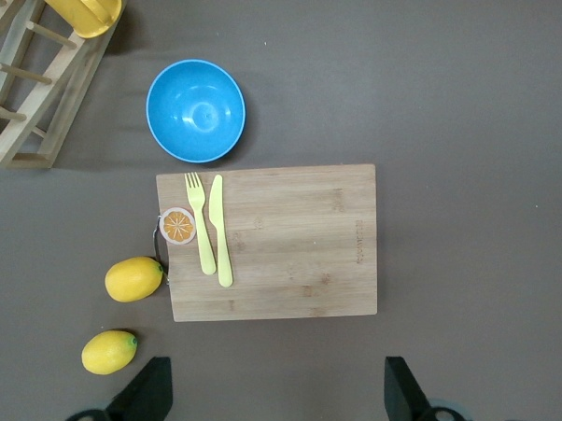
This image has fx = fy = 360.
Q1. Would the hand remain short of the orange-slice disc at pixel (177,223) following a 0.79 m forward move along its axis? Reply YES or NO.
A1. NO.

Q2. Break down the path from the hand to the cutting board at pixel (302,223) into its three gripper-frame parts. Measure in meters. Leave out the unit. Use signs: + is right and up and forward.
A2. 0.01, 0.03, 0.39

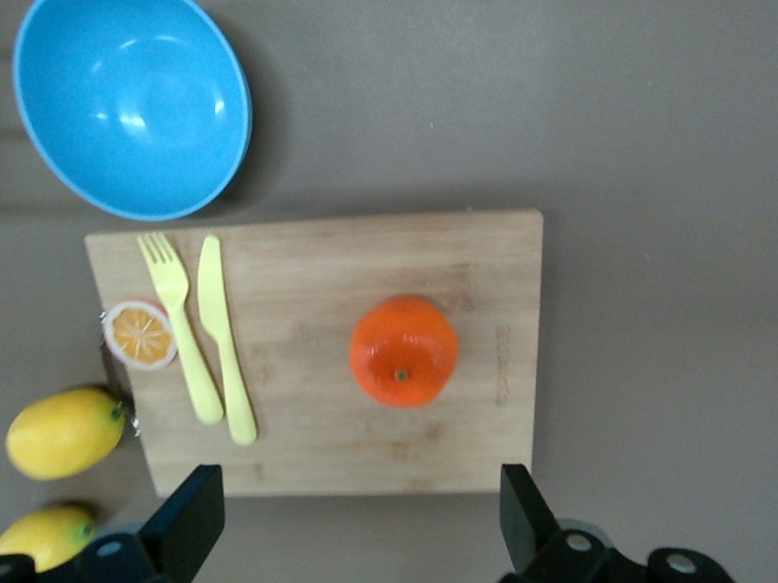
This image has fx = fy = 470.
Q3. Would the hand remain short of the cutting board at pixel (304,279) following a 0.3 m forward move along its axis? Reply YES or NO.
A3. NO.

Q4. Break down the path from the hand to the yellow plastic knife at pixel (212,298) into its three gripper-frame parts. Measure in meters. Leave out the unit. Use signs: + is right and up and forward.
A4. -0.12, 0.04, 0.19

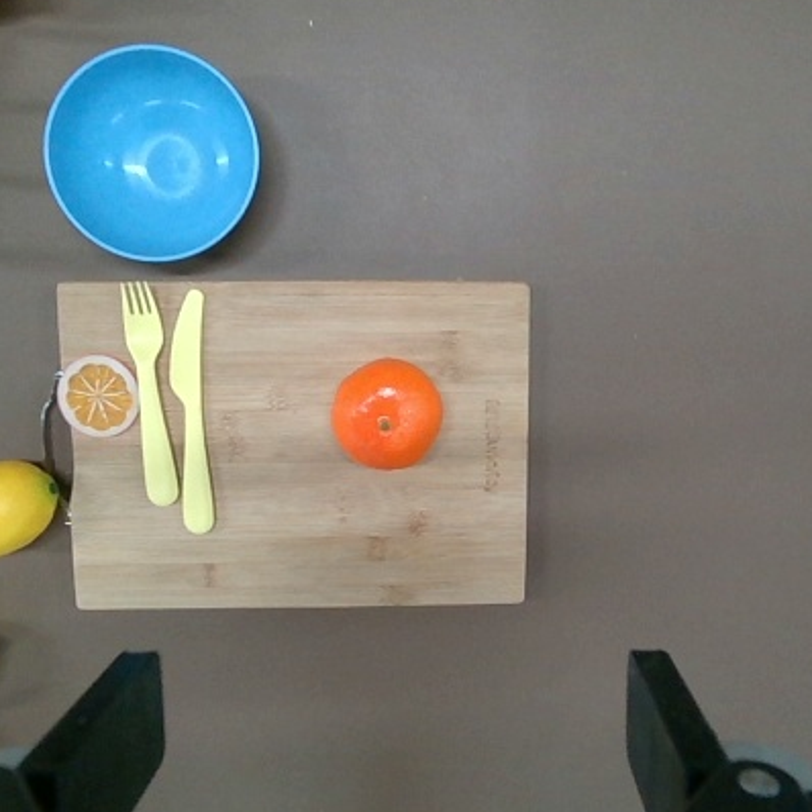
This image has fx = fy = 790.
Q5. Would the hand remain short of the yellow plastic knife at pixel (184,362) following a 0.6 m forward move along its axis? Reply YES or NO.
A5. NO.

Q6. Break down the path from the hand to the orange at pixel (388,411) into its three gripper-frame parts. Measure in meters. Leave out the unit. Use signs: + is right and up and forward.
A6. -0.03, 0.01, 0.35

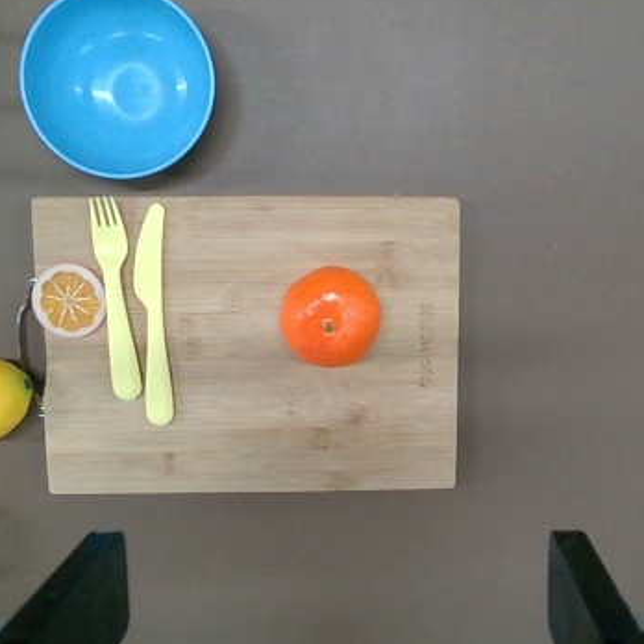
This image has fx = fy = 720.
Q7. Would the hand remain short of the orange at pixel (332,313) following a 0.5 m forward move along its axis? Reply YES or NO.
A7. NO.

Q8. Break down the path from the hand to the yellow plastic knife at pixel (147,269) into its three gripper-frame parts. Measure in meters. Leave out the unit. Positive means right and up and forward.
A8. -0.17, 0.03, 0.39

